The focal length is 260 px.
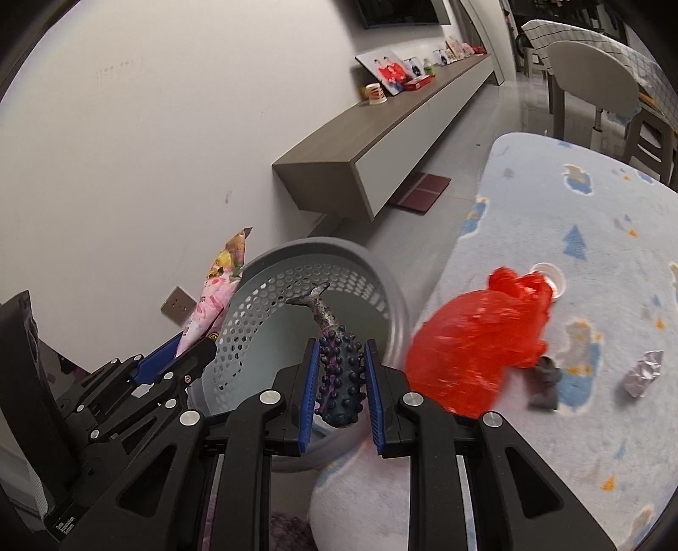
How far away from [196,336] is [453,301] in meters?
0.162

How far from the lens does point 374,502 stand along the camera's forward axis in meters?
0.148

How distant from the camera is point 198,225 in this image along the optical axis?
63.5cm

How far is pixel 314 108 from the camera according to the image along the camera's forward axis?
771mm

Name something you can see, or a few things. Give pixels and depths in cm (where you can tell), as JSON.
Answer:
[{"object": "wrapper", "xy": [216, 288], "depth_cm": 17.3}, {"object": "white cap", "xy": [551, 280]}, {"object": "red plastic bag", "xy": [483, 335], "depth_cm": 10.8}, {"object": "blue-patterned table", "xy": [593, 263]}, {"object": "small grey scrap", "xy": [547, 382], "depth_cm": 14.1}, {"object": "dark knobbly fish-shaped toy", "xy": [339, 369], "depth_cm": 11.1}]

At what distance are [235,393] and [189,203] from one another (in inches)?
21.26

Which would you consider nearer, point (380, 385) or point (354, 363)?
point (380, 385)

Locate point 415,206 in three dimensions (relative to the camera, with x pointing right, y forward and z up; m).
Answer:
(0.294, 0.954, 0.326)

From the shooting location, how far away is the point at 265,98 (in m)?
0.629

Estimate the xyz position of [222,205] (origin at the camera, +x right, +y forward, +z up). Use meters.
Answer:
(-0.341, 0.673, 0.243)

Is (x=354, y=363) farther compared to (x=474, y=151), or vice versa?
(x=474, y=151)

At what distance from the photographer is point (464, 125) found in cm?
128.5

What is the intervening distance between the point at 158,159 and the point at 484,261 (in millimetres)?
725

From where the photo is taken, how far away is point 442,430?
0.203ft

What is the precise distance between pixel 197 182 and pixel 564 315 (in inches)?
31.23

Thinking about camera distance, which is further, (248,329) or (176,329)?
(176,329)

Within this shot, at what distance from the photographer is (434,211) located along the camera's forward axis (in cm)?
91.6

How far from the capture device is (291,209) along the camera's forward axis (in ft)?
2.840
